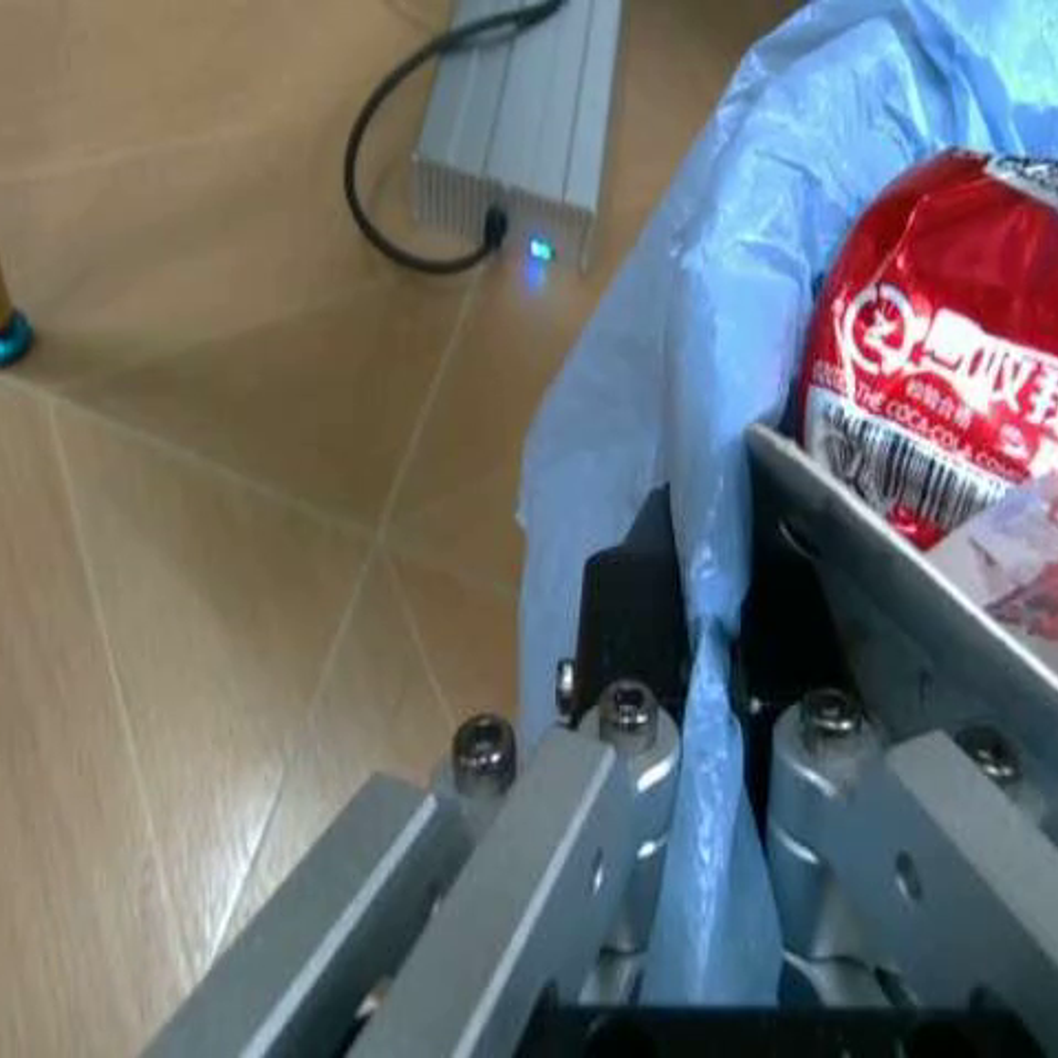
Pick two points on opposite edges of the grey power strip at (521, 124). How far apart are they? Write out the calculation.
True size ≈ 13.3 cm
Edges: (427, 112), (606, 135)
Size in pixels = √((606 - 427)² + (135 - 112)²) = 180 px
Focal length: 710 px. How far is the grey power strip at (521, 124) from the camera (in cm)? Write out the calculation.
Depth = focal length × true size / size in pixels = 710 × 13.3 / 180 = 52.5 cm
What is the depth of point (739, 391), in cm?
9.5
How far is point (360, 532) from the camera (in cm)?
42.5
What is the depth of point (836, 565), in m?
0.09
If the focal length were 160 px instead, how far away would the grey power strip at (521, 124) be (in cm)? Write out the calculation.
Depth = focal length × true size / size in pixels = 160 × 13.3 / 180 = 11.8 cm
